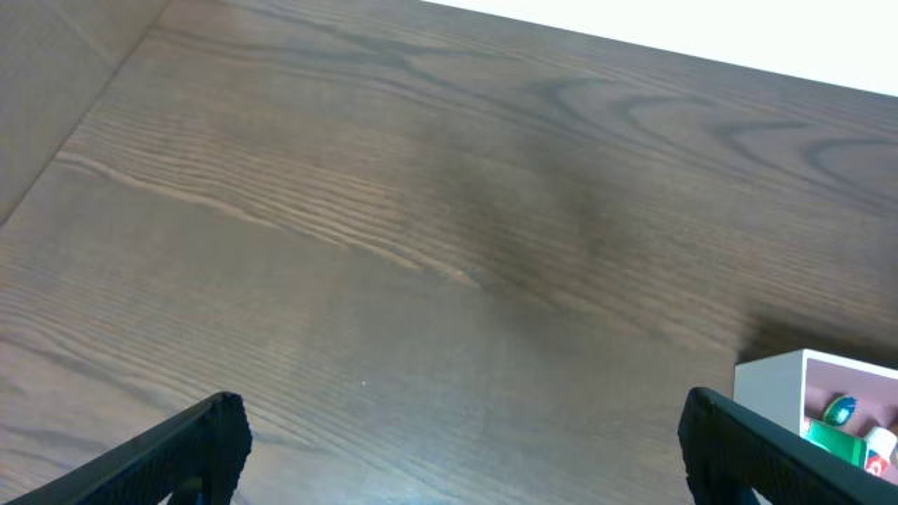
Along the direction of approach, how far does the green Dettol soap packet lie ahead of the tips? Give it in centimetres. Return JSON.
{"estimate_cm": 18.8}
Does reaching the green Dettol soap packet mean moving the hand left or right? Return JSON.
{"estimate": "right"}
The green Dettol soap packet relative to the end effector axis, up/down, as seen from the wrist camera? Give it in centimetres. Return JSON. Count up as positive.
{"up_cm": -21.3}
